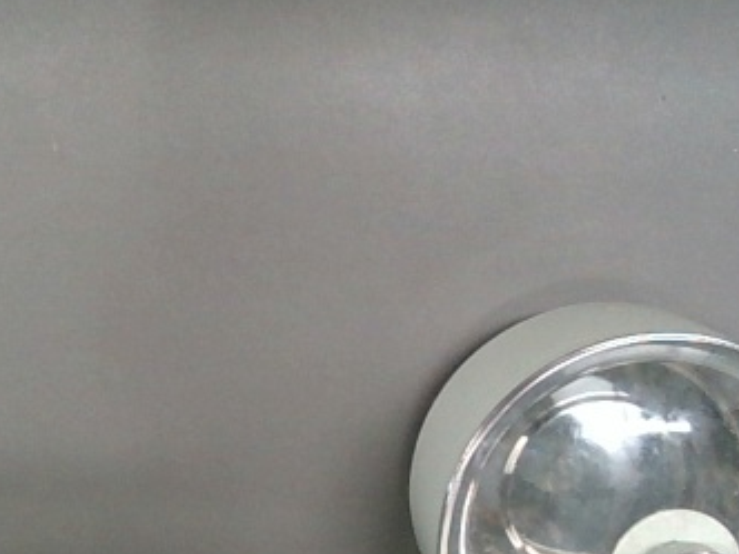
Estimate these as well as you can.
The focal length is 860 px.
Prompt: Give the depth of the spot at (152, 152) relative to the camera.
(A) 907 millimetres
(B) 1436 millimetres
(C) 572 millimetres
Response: C

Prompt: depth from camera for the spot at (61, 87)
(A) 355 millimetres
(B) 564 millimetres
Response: B

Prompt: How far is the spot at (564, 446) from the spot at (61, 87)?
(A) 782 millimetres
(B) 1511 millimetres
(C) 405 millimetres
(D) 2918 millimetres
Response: C

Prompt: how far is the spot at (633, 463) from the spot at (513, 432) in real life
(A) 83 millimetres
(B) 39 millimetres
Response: A

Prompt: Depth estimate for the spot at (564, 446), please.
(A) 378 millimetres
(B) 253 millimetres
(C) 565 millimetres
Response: C

